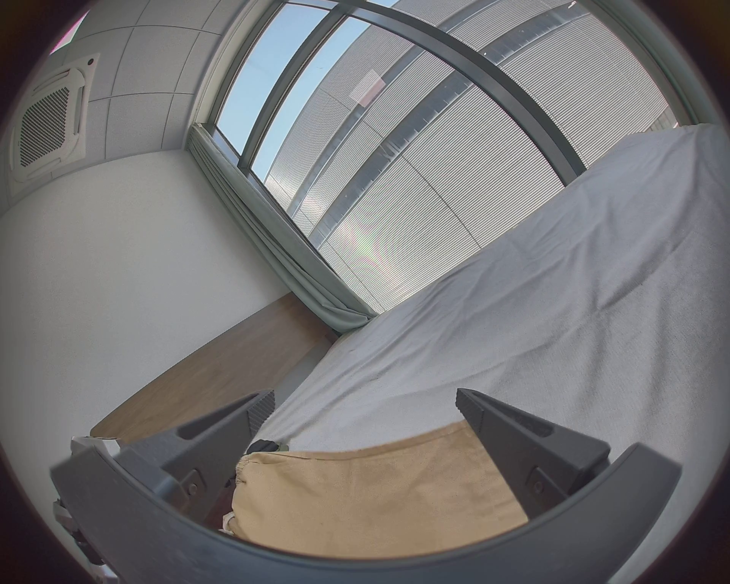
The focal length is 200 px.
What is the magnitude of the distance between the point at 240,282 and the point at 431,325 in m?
1.17

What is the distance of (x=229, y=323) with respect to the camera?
97.8cm

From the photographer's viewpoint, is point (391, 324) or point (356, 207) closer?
point (391, 324)

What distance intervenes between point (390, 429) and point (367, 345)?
50.1 cm

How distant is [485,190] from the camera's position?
76.1cm

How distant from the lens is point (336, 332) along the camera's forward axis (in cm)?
137.8

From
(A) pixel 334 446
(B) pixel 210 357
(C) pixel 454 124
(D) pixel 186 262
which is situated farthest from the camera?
(D) pixel 186 262

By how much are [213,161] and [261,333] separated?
58.87 inches

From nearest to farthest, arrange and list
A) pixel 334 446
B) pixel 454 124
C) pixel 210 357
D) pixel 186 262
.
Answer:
pixel 334 446, pixel 454 124, pixel 210 357, pixel 186 262

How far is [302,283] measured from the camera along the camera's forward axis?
1.21 m

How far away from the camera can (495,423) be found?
0.189 ft

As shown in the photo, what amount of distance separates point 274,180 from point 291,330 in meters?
1.10

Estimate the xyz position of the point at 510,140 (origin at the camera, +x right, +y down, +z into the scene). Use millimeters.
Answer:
(670, -690, 622)

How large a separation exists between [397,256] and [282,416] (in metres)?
0.94

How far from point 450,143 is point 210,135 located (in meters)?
2.25

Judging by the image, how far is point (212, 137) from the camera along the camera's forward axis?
1.32 metres

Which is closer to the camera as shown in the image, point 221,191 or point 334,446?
point 334,446

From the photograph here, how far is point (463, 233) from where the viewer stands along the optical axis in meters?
0.88

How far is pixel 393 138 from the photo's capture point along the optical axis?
0.85 meters

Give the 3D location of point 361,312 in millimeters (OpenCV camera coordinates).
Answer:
(-14, 128, 1216)

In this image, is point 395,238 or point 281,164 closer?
point 395,238

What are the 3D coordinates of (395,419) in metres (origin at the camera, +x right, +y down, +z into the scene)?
(0.054, 0.211, 0.291)

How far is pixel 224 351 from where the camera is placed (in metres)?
0.87
